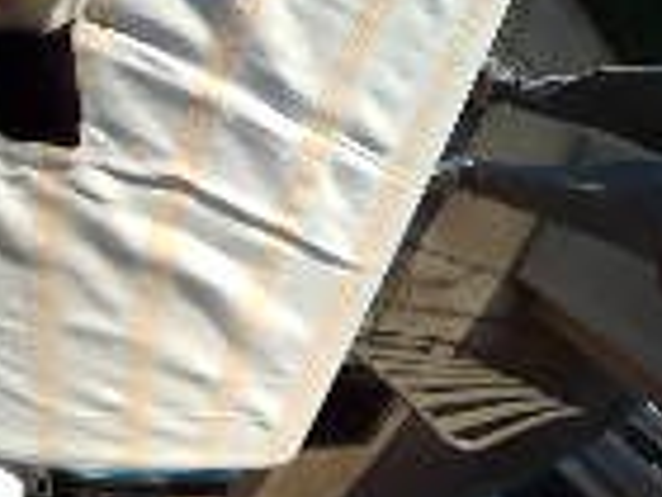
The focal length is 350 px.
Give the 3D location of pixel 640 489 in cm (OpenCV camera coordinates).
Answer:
(437.4, 363.2, 330.4)

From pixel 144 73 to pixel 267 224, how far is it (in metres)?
0.106

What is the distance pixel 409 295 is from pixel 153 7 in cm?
131.1

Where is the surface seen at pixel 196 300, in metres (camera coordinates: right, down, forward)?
(-0.083, 0.032, 0.213)

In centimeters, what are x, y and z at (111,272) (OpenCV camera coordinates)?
(-12.4, 1.4, 18.5)

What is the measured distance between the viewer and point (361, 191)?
0.736 feet

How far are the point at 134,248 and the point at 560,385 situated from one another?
344.7cm

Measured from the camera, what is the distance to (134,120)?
0.516 feet

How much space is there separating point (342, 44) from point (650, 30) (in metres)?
2.234

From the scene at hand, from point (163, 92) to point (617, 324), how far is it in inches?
64.77

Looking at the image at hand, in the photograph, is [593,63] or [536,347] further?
[536,347]

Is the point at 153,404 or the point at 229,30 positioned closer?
the point at 229,30

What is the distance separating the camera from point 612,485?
12.030ft

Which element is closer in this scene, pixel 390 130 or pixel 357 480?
pixel 390 130

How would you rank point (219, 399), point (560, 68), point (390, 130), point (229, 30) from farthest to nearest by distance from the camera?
point (560, 68), point (219, 399), point (390, 130), point (229, 30)

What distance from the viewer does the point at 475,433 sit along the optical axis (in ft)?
1.150

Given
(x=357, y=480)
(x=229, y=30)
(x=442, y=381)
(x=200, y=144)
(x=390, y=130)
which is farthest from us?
(x=357, y=480)

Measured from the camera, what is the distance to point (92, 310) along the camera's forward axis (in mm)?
188

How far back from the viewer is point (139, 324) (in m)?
0.204

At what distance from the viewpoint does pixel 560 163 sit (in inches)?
53.64

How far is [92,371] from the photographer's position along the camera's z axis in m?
0.204

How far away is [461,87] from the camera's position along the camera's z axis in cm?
21.7
